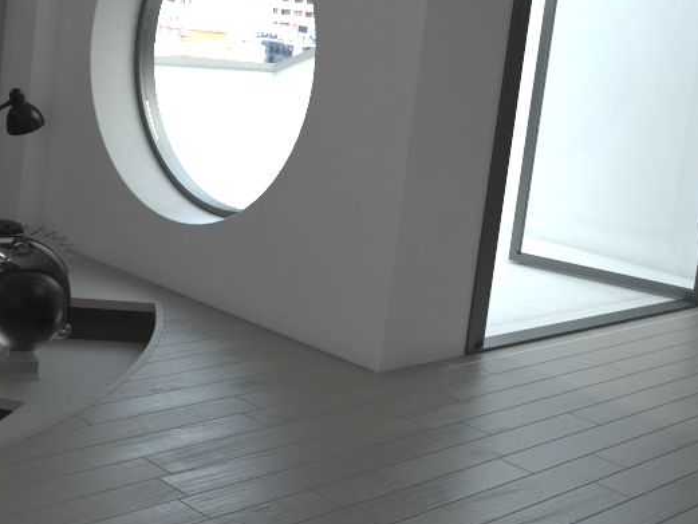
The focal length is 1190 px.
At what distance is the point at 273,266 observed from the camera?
4741mm

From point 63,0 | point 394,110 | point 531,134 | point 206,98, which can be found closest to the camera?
point 394,110

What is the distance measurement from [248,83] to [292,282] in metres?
19.9

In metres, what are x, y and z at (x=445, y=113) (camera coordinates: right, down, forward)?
(0.35, -0.55, 4.35)

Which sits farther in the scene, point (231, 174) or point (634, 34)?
point (634, 34)

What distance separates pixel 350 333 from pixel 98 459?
141 cm

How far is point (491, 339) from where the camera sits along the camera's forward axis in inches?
198

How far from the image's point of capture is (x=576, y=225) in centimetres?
2772

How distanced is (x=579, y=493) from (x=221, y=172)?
2081 centimetres

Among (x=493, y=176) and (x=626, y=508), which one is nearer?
(x=626, y=508)

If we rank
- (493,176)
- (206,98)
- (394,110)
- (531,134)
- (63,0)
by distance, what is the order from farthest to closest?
(206,98), (531,134), (63,0), (493,176), (394,110)

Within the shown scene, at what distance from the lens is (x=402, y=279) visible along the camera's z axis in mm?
4390

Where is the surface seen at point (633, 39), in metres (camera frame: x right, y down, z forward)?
(6.48, -5.08, 27.10)

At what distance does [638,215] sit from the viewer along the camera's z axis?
27451mm

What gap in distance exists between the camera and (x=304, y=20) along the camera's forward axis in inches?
1322

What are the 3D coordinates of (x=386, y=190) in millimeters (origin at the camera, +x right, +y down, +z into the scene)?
(136, -259, 4318)

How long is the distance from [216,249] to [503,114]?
1.31 meters

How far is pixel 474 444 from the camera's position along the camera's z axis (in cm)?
382

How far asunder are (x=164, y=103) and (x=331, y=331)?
19.6 meters

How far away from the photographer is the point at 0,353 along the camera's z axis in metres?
4.38

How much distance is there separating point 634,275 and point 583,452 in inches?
945

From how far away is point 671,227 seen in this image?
27.3 metres

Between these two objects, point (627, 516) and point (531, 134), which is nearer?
point (627, 516)
